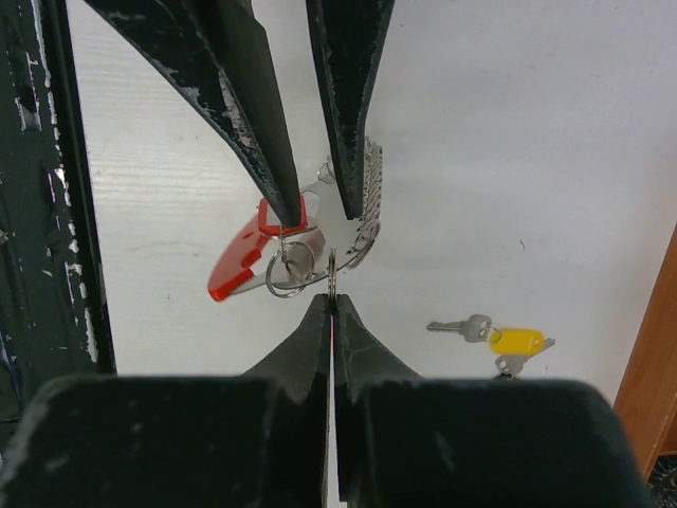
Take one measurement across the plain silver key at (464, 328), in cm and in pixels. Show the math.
True span ≈ 5.1 cm
Edge pixels: (426, 328), (488, 328)
Apparent span = 488 − 426 = 62 px
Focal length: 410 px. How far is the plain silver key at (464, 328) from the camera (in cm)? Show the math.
Depth = focal length × true span / apparent span = 410 × 5.1 / 62 = 33.7 cm
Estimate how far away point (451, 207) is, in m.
0.29
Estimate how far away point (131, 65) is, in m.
0.24
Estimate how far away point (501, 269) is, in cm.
31.8
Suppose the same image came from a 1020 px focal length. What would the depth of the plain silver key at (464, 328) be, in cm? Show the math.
Depth = focal length × true span / apparent span = 1020 × 5.1 / 62 = 83.9 cm
